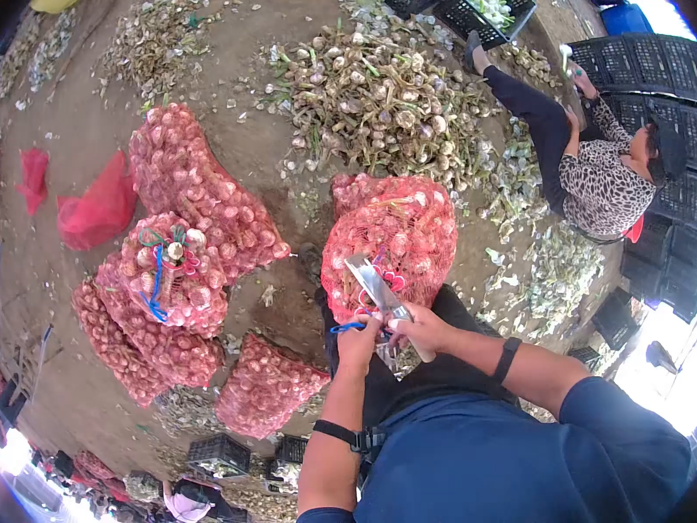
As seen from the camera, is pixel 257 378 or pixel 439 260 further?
pixel 257 378

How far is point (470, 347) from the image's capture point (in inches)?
15.63

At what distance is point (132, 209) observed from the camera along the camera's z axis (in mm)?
858

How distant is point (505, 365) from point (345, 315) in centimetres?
38.2

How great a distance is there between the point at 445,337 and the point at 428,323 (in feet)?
0.13

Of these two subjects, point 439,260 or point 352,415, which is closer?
point 352,415

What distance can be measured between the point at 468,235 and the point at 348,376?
1016mm

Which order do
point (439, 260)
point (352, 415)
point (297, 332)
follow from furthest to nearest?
point (297, 332) → point (439, 260) → point (352, 415)

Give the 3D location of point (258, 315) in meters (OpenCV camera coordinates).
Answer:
(-0.410, 0.247, 1.168)

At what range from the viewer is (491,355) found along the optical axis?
37.3cm

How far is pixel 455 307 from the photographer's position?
705 millimetres

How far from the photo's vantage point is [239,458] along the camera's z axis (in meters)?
1.35

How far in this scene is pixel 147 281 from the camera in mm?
559

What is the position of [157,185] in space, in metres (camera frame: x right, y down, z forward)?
(-0.634, -0.247, 0.700)

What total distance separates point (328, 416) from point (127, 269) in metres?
0.62

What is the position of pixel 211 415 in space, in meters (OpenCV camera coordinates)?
(-0.844, 0.949, 1.302)

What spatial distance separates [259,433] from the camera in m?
1.19

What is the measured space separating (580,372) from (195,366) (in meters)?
1.10

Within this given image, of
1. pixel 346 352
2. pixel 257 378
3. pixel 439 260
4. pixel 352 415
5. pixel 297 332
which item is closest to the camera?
pixel 352 415

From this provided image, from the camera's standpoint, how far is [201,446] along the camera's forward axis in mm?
1336

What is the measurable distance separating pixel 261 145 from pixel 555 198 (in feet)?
4.07

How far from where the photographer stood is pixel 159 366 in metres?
0.81
